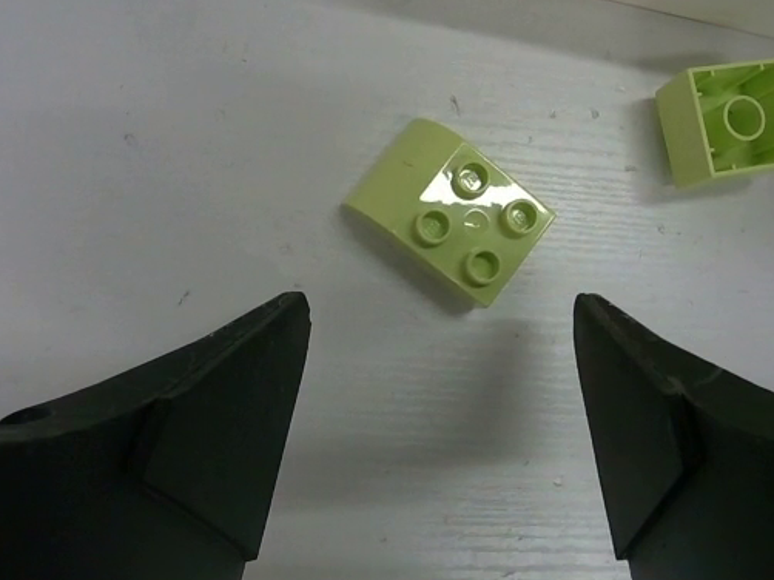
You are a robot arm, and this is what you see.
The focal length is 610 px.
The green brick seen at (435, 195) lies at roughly 15.3 centimetres from the camera.
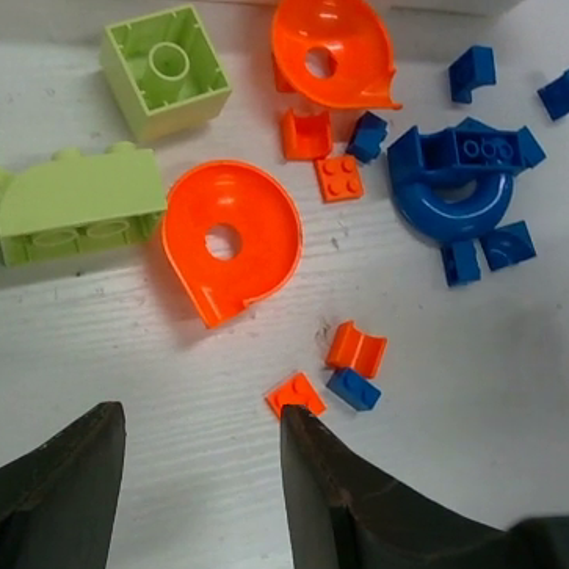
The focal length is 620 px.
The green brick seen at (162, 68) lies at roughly 20.2 centimetres from the camera.
